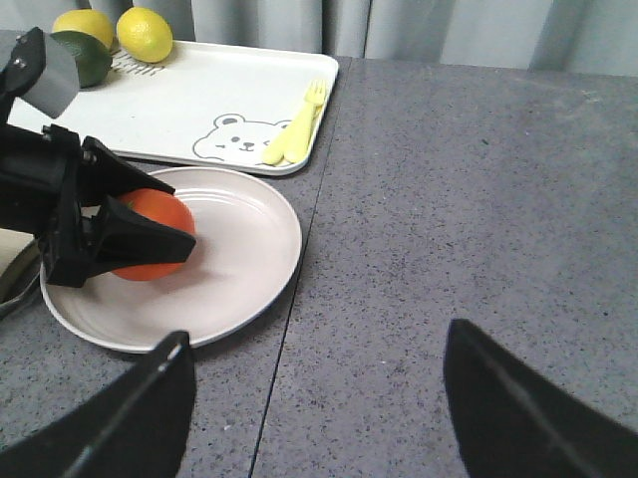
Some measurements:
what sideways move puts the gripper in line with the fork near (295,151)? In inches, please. 1.1 to the left
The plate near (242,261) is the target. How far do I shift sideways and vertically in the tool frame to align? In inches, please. 2.6 to the left and 3.9 down
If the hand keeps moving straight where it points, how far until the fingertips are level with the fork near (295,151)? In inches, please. 15.9
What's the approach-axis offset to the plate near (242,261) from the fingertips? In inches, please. 10.7
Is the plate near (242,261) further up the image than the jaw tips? yes
